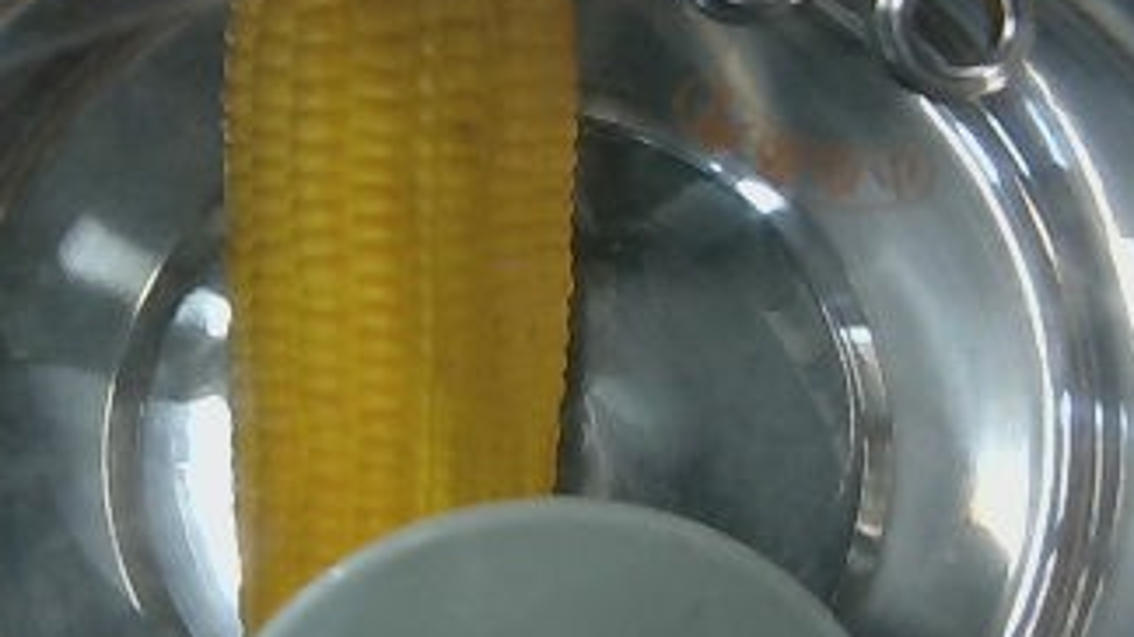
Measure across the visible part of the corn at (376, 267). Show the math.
Real size ≈ 4.9 cm
Edges: (229, 267), (572, 267)
Apparent size = 572 − 229 = 343 px
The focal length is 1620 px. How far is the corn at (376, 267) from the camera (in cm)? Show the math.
Distance = focal length × real size ÷ apparent size = 1620 × 4.9 ÷ 343 = 23.1 cm
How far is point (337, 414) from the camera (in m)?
0.226
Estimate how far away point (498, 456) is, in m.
0.231
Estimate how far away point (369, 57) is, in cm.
21.7
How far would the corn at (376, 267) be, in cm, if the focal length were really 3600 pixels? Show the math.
Distance = focal length × real size ÷ apparent size = 3600 × 4.9 ÷ 343 = 51.4 cm
